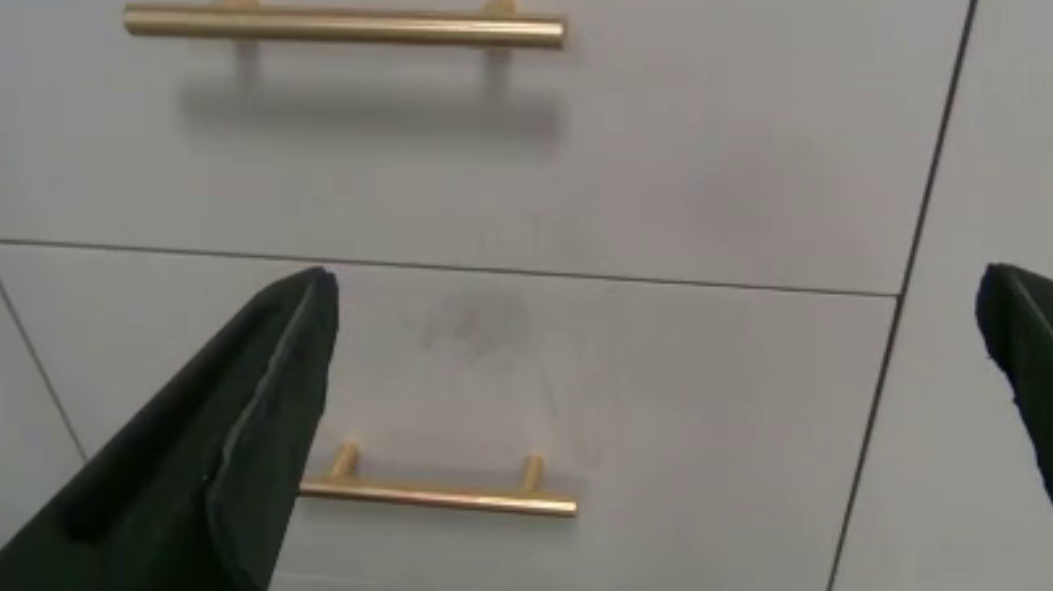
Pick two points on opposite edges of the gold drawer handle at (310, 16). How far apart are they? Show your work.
Real span ≈ 13.9 cm
Opposite edges: (123, 13), (566, 22)
Apparent span = √((566 - 123)² + (22 - 13)²) = 443 px
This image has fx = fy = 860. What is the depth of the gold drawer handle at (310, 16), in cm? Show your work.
Distance from the camera = focal length × real span / apparent span = 860 × 13.9 / 443 = 27.0 cm
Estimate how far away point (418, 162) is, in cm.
32.4
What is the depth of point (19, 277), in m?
0.38
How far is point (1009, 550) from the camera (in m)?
0.45
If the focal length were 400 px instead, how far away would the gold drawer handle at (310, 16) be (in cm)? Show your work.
Distance from the camera = focal length × real span / apparent span = 400 × 13.9 / 443 = 12.6 cm
